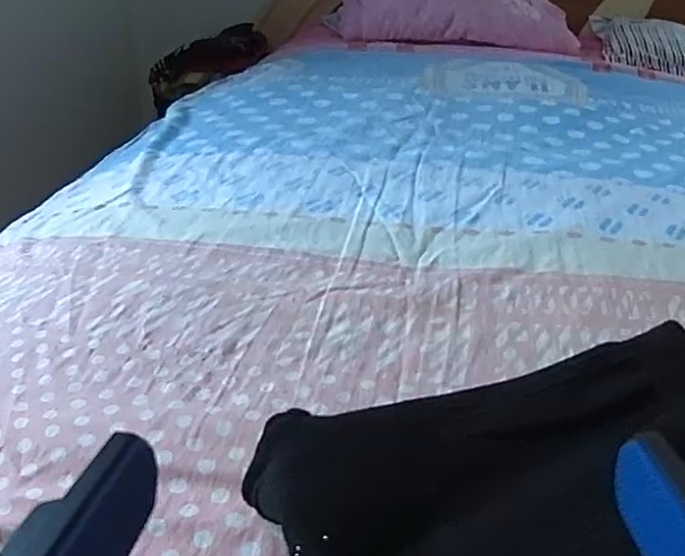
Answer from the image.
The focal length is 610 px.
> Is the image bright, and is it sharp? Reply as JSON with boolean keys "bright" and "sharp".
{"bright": false, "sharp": false}
> depth from camera for the surface at [97, 79]
[inches]
~68.5 inches
> Relative to the camera, is the surface at [45, 17] nearer than the surface at [254, 218]? Write 1 for yes and 0 for no.
0
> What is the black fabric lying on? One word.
Bed
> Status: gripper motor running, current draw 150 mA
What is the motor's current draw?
150 mA
> The bedspread at [302, 330] or the surface at [140, 48]: which one is nearer the camera?
the bedspread at [302, 330]
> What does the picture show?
A gripper's view of a bed with a pink, white and blue patterned cover, pillows at the far end and a piece of black fabric in front.
